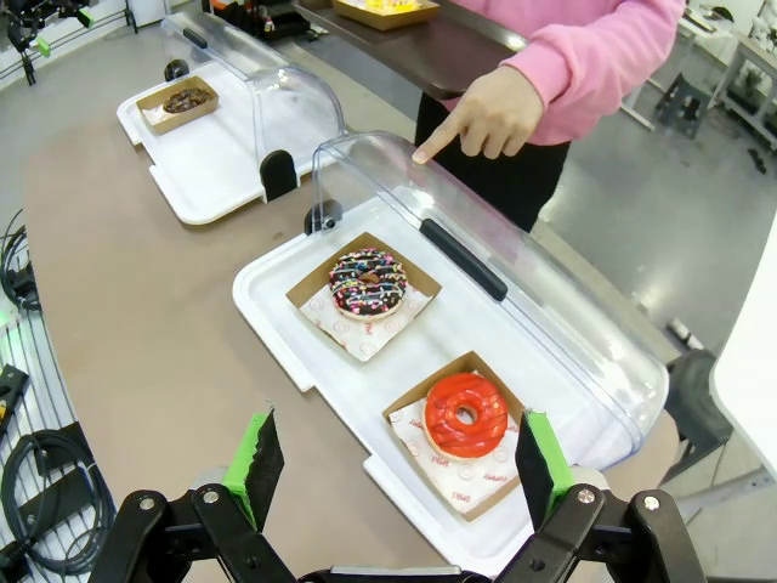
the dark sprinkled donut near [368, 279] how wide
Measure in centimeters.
That'd be about 8.7 centimeters.
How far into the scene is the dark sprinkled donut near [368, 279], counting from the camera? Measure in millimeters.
Estimated at 526 millimeters.
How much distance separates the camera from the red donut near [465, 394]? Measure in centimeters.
44.9 centimeters or so.
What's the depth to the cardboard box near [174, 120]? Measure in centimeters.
About 69.7 centimeters.
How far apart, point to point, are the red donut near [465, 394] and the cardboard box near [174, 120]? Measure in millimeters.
approx 687 millimeters
